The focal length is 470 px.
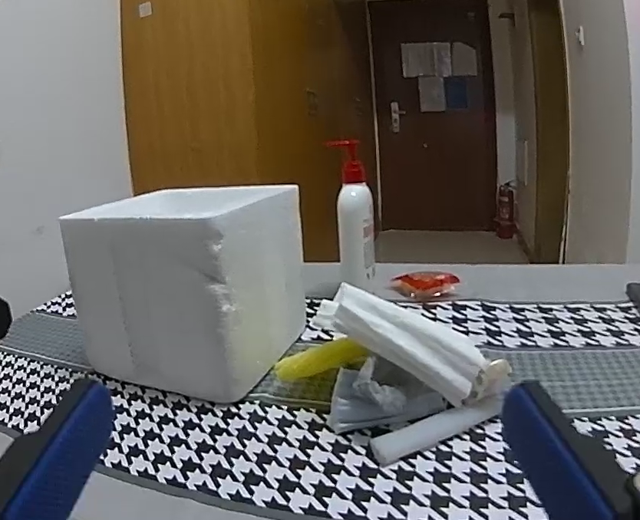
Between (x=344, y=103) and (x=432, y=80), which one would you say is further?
(x=432, y=80)

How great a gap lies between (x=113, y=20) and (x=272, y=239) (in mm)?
1692

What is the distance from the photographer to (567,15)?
1.695 metres

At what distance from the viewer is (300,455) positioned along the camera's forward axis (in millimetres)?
313

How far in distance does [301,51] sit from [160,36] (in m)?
0.708

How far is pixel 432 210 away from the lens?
403.9 centimetres

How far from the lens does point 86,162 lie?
1551 millimetres

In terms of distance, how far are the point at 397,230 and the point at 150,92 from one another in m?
2.823

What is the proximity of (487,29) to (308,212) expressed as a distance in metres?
2.571

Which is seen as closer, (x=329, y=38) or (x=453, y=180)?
(x=329, y=38)

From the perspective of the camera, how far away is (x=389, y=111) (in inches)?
153.56

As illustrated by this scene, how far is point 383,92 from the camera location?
3865mm

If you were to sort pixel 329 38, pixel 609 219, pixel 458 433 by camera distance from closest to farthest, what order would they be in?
pixel 458 433
pixel 609 219
pixel 329 38

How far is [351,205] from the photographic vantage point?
0.561m

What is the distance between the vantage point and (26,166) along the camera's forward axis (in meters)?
1.279

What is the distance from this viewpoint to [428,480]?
0.909 ft

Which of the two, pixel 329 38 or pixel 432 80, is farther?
pixel 432 80

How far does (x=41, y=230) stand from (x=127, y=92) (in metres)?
0.700

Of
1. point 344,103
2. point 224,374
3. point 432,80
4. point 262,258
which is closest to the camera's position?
point 224,374

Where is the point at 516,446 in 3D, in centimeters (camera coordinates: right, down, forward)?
(4.7, 4.5, 10.0)

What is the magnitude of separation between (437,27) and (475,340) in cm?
383.1

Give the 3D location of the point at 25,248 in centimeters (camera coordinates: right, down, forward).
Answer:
(-94.0, -3.0, 129.5)

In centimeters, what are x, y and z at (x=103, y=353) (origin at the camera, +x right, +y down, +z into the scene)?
(-20.6, 9.1, 41.2)
